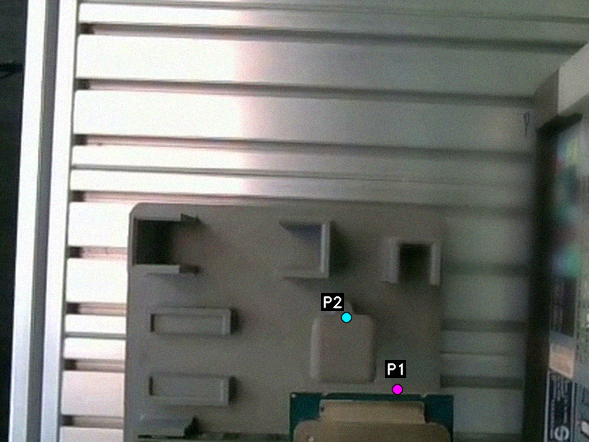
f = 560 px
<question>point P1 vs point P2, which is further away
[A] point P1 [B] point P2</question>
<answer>[A] point P1</answer>
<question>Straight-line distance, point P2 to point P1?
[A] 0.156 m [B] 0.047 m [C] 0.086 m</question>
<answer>[A] 0.156 m</answer>
